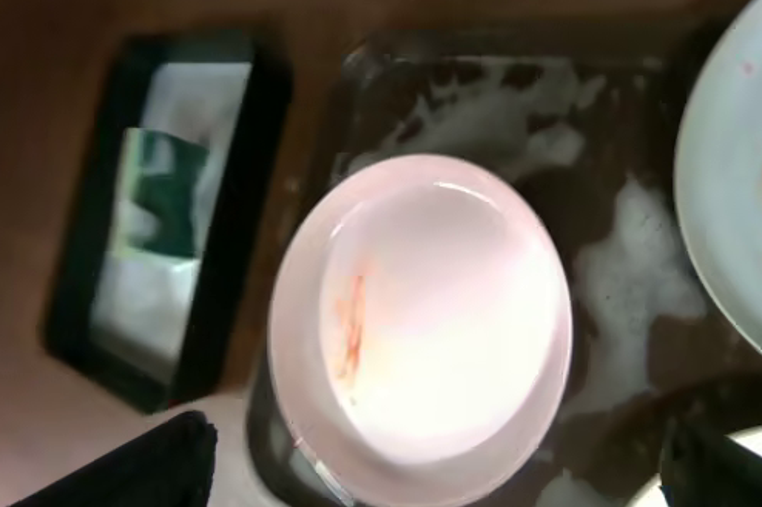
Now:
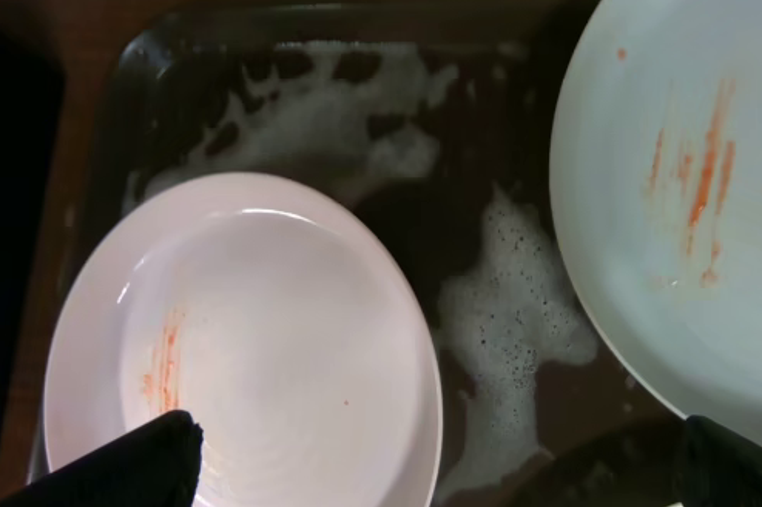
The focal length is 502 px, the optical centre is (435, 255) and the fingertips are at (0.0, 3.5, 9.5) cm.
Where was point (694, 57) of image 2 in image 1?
out of view
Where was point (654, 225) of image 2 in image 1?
out of view
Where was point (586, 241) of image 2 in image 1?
[700, 217]
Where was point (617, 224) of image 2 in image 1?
[731, 206]
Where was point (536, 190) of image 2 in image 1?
[663, 178]
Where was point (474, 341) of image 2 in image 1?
[600, 295]
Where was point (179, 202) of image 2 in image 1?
[374, 176]
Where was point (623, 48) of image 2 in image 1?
[751, 63]
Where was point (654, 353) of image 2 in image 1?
[757, 314]
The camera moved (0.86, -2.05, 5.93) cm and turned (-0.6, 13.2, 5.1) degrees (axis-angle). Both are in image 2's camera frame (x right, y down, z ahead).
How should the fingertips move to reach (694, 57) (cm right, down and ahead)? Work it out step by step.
Same point in image 1: out of view, so can't triangulate
Depth ≈ 16.4 cm
Right of the camera = (x − centre x) × depth / focal length = (694 − 435) × 16.4 / 502 = 8.5 cm
Down from the camera = (y − centre y) × depth / focal length = (57 − 255) × 16.4 / 502 = -6.5 cm
From the fingertips = (right, down, depth) − fingertips = (8.5, -6.5, 16.4) − (0.0, 3.5, 9.5) = (8.5, -10.0, 6.9) cm
Between the fingers? no
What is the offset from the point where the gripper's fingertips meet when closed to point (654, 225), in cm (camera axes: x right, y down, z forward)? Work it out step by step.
Same point in image 1: out of view, so can't triangulate
Depth ≈ 16.9 cm
Right of the camera = (x − centre x) × depth / focal length = (654 − 435) × 16.9 / 502 = 7.4 cm
Down from the camera = (y − centre y) × depth / focal length = (225 − 255) × 16.9 / 502 = -1.0 cm
From the fingertips = (right, down, depth) − fingertips = (7.4, -1.0, 16.9) − (0.0, 3.5, 9.5) = (7.4, -4.5, 7.4) cm
Between the fingers? no
